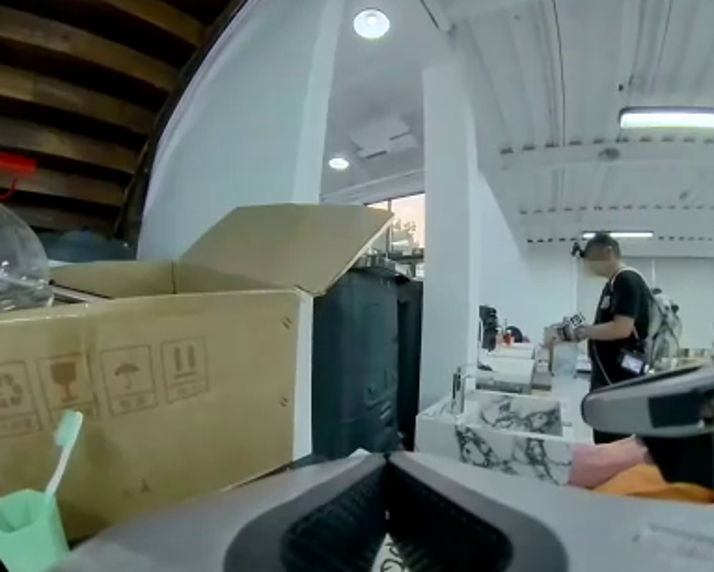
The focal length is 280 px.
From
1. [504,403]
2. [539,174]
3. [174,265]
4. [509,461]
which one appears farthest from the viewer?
[539,174]

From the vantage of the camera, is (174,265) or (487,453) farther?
(174,265)

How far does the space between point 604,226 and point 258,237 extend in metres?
4.289

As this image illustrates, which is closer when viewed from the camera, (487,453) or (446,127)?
(487,453)

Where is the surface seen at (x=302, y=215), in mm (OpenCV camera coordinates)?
(-124, -163, 637)

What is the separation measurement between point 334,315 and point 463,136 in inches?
44.51

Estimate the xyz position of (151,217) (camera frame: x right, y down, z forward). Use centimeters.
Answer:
(-132.1, -46.4, 160.7)

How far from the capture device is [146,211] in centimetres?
173.6

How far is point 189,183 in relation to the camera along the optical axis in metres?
1.223

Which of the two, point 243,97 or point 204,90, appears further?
point 204,90

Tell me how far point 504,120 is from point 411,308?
6.396ft

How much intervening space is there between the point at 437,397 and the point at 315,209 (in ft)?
3.446

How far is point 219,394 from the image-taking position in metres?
0.308

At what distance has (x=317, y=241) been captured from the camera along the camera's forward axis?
52.8 cm

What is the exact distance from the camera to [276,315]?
36.5cm

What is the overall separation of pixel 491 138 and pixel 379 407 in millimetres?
2569

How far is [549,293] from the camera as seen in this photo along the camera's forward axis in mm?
3820

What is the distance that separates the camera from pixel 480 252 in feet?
4.408

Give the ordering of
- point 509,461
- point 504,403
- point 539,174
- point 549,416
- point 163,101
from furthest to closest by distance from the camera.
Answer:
point 539,174 → point 163,101 → point 504,403 → point 549,416 → point 509,461

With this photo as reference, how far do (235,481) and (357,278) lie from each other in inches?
29.19

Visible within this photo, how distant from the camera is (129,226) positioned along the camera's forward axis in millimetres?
1679

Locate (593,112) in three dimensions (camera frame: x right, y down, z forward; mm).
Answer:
(1835, -1438, 1635)

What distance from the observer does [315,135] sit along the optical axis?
77.6 centimetres
